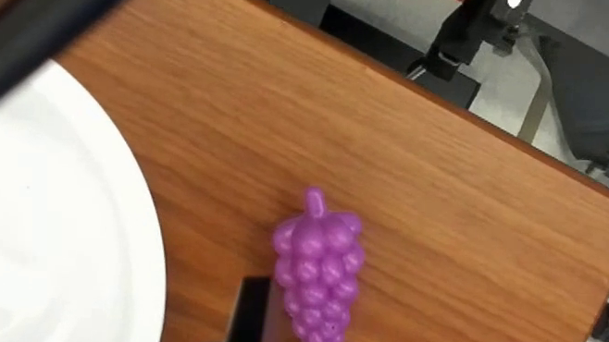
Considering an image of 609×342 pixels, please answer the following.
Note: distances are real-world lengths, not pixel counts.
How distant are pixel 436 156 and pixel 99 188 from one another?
0.16m

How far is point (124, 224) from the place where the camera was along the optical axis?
0.26 metres

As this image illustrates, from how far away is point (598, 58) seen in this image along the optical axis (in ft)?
1.32

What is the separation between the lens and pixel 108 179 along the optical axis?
26.4cm

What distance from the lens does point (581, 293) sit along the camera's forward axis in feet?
1.13

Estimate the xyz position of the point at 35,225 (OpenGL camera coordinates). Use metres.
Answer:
(-0.124, -0.026, -0.322)

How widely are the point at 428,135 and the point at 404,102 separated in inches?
0.81

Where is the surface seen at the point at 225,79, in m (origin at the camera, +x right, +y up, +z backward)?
(-0.038, 0.044, -0.339)

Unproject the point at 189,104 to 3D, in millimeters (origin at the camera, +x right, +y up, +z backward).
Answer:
(-56, 32, -338)

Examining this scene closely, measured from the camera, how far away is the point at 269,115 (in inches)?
13.37

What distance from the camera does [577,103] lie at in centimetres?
105.4

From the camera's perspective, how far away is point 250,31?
34.1cm

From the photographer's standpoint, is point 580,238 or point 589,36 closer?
point 580,238

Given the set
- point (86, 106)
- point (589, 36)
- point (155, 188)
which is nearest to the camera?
point (86, 106)

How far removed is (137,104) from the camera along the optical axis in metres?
0.34

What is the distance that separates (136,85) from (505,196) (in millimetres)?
192

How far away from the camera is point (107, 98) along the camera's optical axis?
1.099 feet

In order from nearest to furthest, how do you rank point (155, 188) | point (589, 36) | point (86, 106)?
point (86, 106) < point (155, 188) < point (589, 36)

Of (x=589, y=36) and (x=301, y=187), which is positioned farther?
(x=589, y=36)

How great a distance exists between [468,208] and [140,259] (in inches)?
6.65

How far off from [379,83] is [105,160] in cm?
14.4

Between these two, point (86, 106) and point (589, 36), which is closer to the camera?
point (86, 106)

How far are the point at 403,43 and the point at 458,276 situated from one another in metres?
0.81
